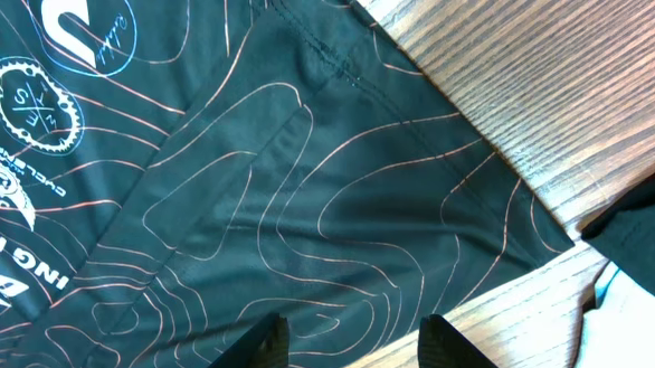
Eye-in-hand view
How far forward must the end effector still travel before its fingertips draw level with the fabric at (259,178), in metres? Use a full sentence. The along-axis distance from the fingertips to the fabric at (259,178) works out to 0.089m.
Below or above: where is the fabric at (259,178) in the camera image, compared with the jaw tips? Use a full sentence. In the camera image, the fabric at (259,178) is above the jaw tips.
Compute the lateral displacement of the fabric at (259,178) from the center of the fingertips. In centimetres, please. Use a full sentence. For the fingers to line up with the fabric at (259,178), the hand should shift 4.4cm left.
